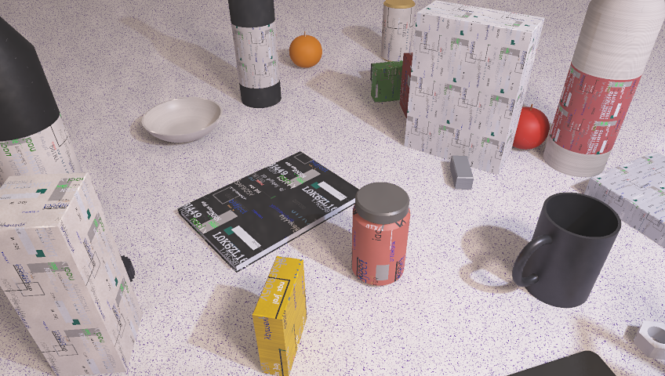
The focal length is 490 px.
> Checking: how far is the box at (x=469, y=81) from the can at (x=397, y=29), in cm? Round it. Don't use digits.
thirty-nine centimetres
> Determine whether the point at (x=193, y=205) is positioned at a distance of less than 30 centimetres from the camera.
no
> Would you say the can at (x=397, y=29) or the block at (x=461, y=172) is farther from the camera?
the can
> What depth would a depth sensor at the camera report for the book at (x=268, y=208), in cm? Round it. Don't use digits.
sixty-five centimetres
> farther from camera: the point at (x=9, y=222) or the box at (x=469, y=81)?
the box at (x=469, y=81)
